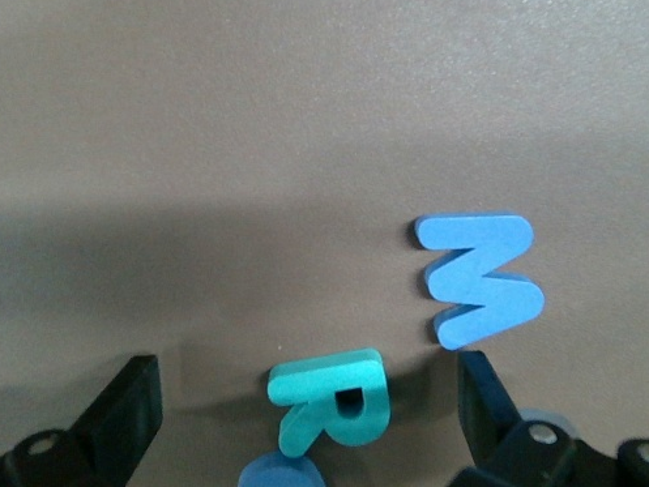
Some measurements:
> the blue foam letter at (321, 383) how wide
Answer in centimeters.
3.0 centimeters.
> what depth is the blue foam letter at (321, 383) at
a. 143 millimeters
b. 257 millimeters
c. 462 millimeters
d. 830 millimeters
a
